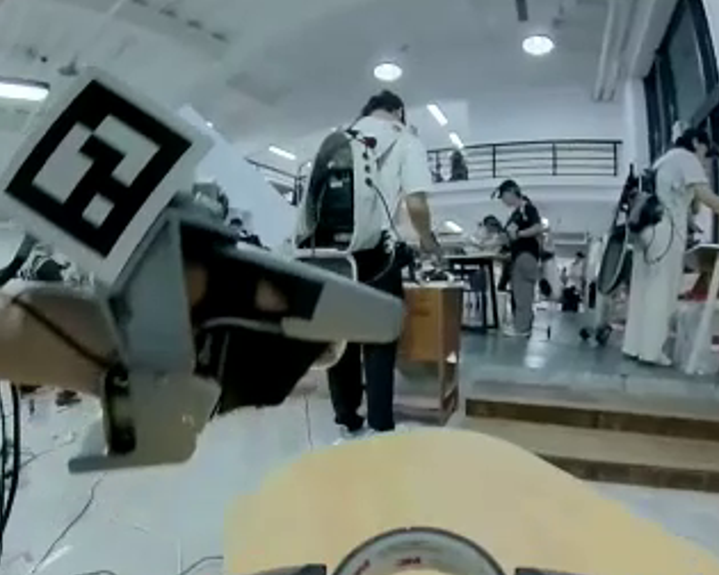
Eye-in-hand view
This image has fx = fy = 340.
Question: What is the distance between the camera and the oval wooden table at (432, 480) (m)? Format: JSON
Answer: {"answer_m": 0.450}

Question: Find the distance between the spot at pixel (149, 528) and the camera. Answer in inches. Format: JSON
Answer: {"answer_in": 37.9}

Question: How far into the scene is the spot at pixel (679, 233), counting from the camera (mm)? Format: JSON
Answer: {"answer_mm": 1592}

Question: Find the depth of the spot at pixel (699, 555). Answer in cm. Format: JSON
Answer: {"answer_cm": 18.5}

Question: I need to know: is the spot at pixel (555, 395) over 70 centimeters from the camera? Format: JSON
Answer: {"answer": true}

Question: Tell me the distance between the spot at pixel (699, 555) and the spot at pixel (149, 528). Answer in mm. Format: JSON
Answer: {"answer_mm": 1501}

